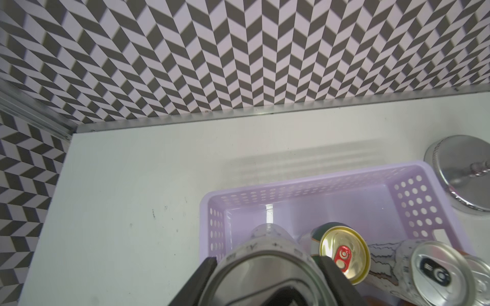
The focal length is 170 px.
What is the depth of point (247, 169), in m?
0.34
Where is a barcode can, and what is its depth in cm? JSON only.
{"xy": [419, 270], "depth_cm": 15.0}
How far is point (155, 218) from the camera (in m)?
0.31
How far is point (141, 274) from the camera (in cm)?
27.9
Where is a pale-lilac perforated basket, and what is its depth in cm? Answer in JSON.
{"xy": [388, 200], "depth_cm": 31.2}
